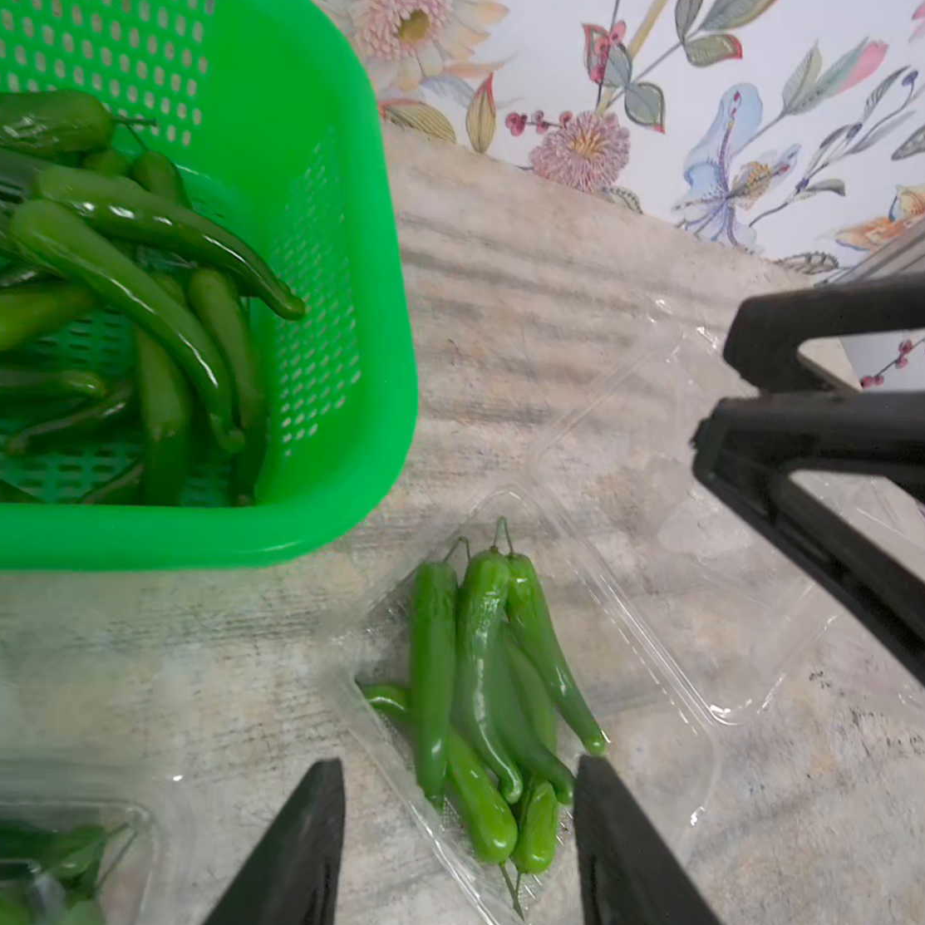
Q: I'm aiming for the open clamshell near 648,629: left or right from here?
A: Right
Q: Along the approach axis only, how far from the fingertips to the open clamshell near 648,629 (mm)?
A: 209 mm
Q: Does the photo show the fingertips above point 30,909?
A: Yes
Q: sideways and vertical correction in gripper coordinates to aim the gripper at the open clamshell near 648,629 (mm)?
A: Right by 116 mm, down by 150 mm
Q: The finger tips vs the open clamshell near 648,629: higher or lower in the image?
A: Lower
